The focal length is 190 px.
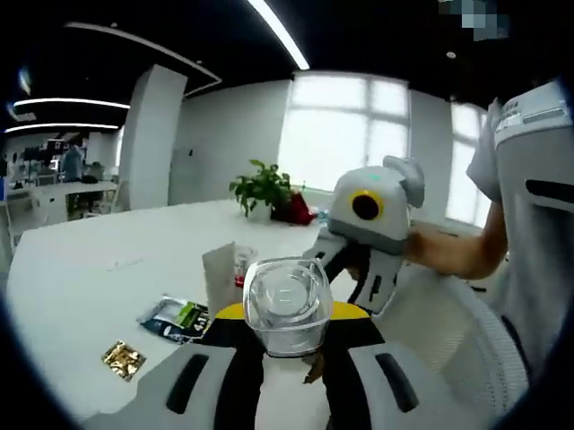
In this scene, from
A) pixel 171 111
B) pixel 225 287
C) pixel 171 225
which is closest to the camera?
pixel 225 287

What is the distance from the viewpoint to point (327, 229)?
0.190 meters

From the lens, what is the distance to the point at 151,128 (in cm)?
199.2

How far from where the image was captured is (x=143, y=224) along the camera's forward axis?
2.192 ft

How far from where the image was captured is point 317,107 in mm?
2338

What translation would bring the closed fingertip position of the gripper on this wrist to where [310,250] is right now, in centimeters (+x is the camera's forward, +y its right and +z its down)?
(5.2, 2.1, -1.7)

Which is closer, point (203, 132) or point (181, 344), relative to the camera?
point (181, 344)

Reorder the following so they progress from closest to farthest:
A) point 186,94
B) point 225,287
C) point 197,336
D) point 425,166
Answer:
point 225,287
point 197,336
point 425,166
point 186,94

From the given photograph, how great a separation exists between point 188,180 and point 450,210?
4249mm

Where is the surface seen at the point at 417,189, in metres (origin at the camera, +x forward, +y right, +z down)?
(0.136, 0.108, -0.022)

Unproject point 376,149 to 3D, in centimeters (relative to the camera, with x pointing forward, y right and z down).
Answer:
(220.0, 111.2, -85.8)

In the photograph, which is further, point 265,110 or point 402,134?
point 265,110

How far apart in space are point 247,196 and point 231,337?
1.024 metres

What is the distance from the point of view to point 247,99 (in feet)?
8.512

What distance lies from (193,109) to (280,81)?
5.926 ft

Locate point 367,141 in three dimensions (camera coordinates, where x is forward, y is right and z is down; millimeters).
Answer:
(2221, 999, -956)

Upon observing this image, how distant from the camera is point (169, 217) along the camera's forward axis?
0.852 meters

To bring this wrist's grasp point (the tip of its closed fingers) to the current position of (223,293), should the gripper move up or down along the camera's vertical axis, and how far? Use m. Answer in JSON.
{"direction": "down", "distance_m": 0.045}

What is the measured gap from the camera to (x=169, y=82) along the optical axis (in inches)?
75.87

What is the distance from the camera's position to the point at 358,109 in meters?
2.184

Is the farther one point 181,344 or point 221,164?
point 221,164

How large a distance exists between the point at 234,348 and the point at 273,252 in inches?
24.98

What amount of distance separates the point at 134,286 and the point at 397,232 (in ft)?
1.651

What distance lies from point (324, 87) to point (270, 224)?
2.317 metres

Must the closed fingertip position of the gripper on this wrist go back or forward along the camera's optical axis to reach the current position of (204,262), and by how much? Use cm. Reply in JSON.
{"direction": "forward", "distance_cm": 5.7}

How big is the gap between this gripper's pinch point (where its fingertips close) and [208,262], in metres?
0.105

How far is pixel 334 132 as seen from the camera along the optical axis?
91.59 inches
